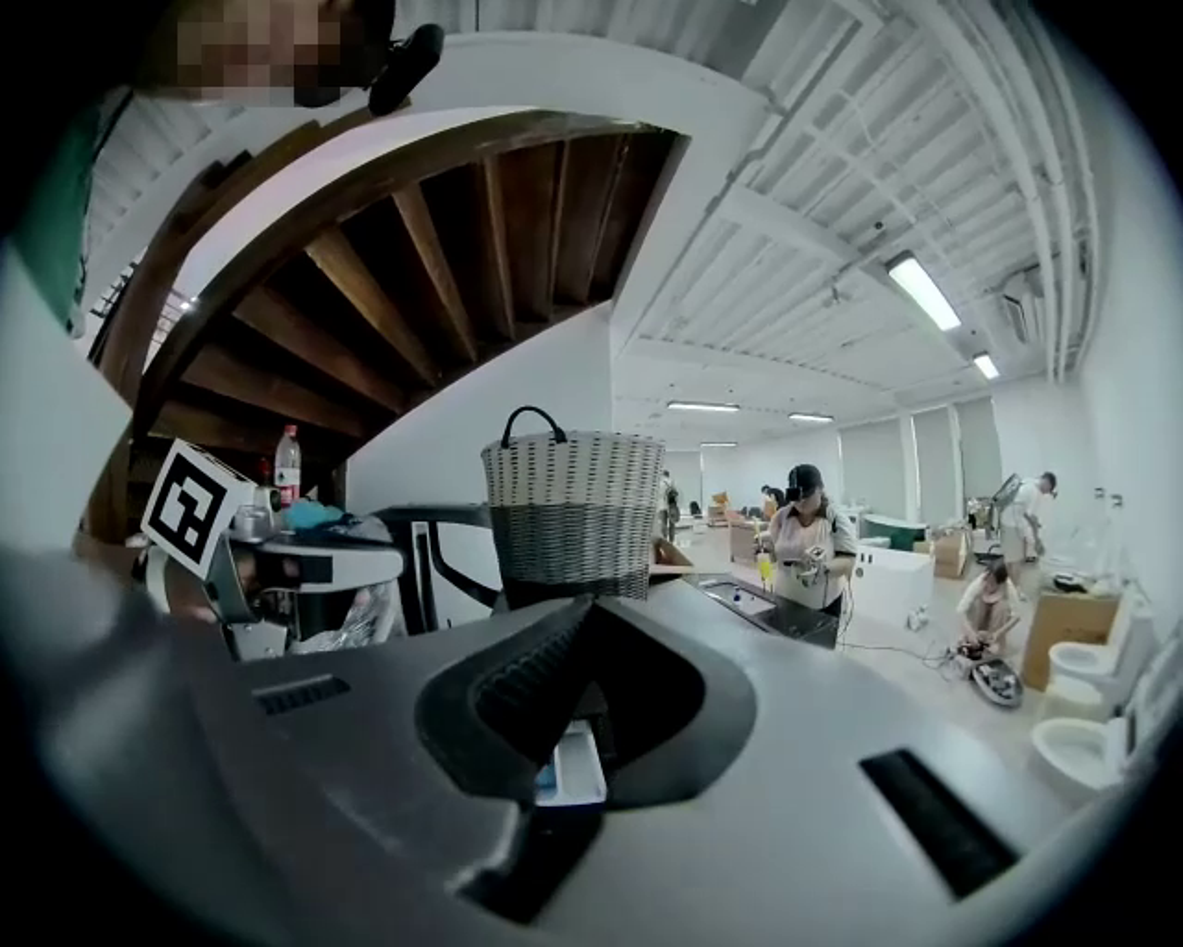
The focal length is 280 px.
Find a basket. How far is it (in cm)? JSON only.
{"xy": [573, 502], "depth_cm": 50.6}
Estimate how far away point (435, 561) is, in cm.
105.1
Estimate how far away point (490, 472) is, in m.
0.582
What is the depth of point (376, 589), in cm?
54.1
